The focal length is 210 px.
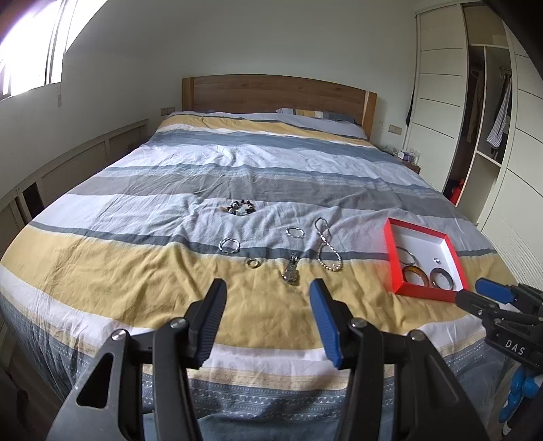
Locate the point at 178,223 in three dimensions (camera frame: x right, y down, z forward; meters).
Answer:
(-0.199, -0.011, 0.431)

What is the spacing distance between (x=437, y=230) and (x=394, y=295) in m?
0.360

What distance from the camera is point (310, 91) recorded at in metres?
1.575

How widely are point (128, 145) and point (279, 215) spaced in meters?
1.896

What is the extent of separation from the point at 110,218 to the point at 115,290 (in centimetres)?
24.7

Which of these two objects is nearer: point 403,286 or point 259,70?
point 403,286

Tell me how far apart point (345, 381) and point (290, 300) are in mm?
148

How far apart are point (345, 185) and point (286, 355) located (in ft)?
1.971

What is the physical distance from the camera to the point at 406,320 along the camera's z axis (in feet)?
0.909

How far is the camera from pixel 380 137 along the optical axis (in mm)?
1833

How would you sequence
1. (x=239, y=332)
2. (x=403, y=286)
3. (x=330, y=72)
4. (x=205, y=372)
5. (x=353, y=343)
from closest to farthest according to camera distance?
(x=353, y=343), (x=205, y=372), (x=239, y=332), (x=403, y=286), (x=330, y=72)

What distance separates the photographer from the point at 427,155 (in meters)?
1.472

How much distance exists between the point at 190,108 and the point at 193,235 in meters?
1.810

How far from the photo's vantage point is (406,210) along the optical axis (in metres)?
0.568

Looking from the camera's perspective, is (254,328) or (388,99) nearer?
(254,328)

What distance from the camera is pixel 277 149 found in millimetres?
999

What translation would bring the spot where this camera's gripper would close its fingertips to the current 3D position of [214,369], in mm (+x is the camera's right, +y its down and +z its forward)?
(-62, 129, 66)

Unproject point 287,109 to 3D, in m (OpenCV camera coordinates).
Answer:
(0.164, -1.066, 1.639)

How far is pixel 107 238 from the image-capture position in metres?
0.362

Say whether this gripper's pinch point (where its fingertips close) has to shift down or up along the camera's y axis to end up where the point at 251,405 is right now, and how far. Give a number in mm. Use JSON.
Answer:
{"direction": "down", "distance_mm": 160}

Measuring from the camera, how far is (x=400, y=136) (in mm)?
1800

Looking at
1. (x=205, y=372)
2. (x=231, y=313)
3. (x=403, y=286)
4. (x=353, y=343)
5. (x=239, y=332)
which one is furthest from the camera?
(x=403, y=286)

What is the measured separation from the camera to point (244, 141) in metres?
1.086

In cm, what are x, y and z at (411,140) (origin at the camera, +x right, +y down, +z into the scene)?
(152.0, -93.7, 169.1)

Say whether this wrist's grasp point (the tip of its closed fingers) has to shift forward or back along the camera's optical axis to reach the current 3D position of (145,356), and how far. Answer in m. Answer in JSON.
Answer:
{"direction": "back", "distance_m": 0.071}

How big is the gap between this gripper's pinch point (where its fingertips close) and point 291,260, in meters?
0.252
